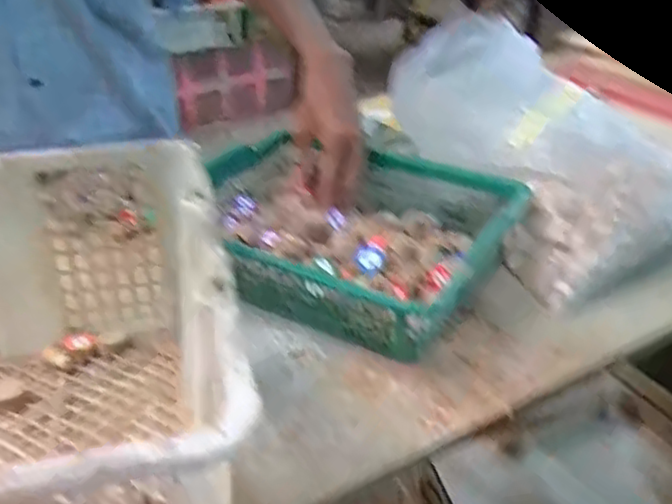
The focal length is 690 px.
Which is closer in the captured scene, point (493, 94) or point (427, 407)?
point (427, 407)

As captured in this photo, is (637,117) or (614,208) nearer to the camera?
(614,208)

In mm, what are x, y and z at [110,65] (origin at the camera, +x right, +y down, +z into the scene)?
(-271, -224, 837)

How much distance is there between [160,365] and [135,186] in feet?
0.470

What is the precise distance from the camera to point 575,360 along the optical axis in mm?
568

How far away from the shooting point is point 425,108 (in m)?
0.787

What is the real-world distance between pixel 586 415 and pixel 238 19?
6.554 ft

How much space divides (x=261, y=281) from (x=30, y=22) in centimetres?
40.8

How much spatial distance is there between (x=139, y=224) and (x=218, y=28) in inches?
85.09

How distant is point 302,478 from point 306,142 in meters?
0.380

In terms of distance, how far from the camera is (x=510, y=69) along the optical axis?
0.737 m

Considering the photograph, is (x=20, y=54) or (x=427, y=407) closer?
(x=427, y=407)

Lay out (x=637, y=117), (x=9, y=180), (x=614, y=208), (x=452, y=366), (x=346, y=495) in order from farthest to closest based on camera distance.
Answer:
(x=637, y=117) → (x=614, y=208) → (x=452, y=366) → (x=9, y=180) → (x=346, y=495)

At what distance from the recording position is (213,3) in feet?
8.011

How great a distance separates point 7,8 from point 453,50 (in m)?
0.473

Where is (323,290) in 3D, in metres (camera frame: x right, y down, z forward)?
(-0.010, 0.031, 0.561)

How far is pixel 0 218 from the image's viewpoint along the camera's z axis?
519 mm

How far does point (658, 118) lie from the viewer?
1138 mm

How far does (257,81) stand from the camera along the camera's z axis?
286.0 centimetres

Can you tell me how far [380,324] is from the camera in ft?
1.787

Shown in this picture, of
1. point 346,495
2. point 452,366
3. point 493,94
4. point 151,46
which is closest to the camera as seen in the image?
point 346,495

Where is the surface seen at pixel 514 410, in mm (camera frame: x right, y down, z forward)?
(134, 119, 519)

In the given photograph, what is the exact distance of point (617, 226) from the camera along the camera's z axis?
61.9 cm
